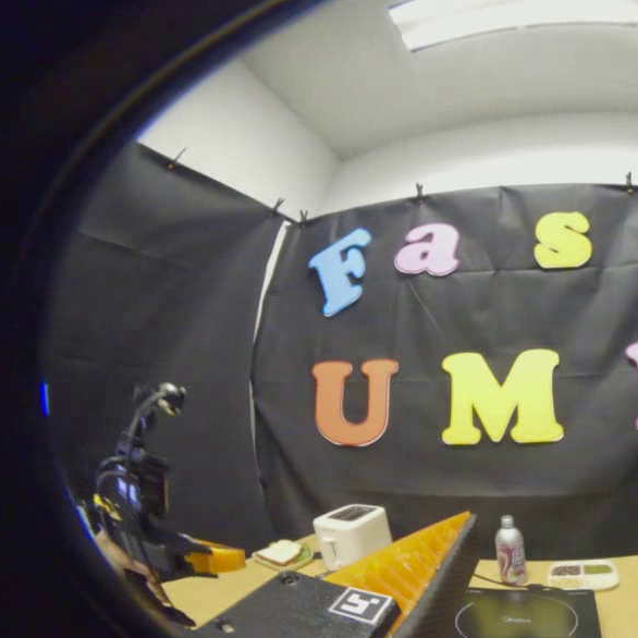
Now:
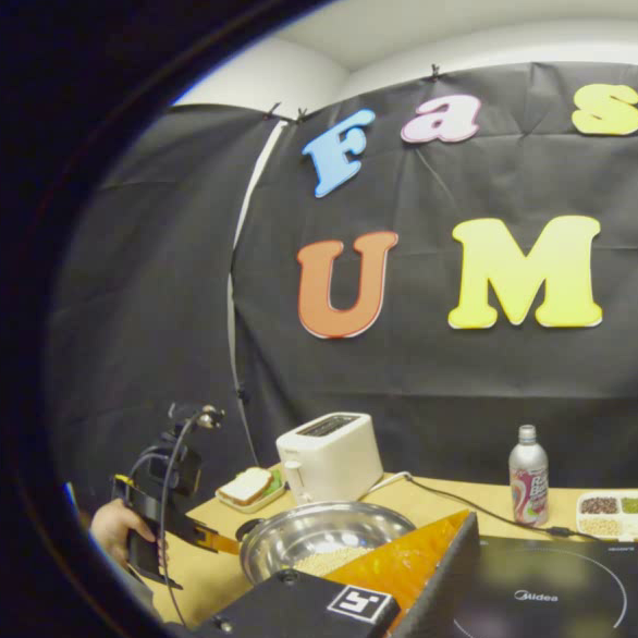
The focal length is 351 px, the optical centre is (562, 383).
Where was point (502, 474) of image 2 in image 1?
[489, 551]
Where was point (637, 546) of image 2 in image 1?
[590, 592]
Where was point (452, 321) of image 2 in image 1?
[445, 438]
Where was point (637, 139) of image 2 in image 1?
[587, 270]
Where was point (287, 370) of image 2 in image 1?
[307, 468]
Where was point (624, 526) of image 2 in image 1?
[584, 582]
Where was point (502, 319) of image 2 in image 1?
[485, 437]
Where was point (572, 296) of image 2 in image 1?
[539, 418]
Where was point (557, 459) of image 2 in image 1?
[532, 543]
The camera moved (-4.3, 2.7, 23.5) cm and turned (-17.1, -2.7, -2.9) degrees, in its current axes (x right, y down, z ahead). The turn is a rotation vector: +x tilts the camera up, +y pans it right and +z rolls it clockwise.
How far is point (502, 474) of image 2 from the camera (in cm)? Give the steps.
In image 1: (489, 551)
Lens distortion: too large to triangulate
Estimated depth ≈ 85.6 cm
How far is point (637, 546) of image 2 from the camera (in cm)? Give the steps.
In image 1: (590, 592)
Lens distortion: too large to triangulate
Estimated depth ≈ 43.7 cm
